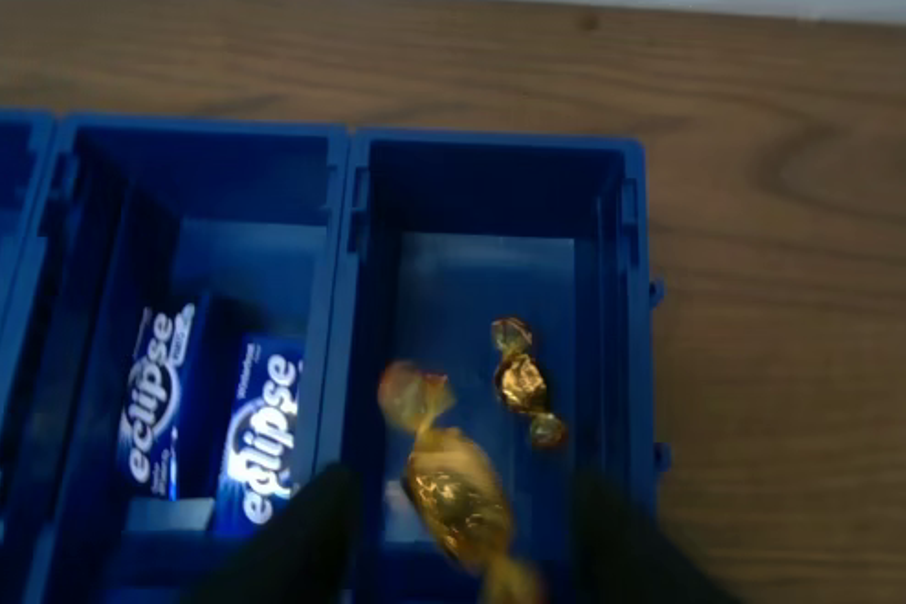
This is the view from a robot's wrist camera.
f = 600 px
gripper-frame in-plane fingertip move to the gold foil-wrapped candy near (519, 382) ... right by 1.8 cm, down by 8.2 cm
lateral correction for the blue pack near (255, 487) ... left by 8.2 cm
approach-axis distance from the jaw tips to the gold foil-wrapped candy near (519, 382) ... 12.7 cm
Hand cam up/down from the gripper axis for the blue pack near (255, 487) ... down
